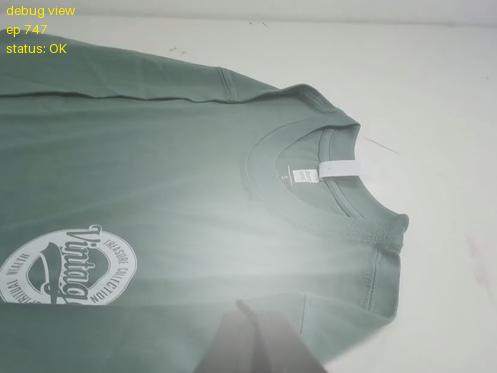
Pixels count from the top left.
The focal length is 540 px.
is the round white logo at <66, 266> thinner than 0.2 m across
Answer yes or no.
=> yes
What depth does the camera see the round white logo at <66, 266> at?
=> 0.332 m
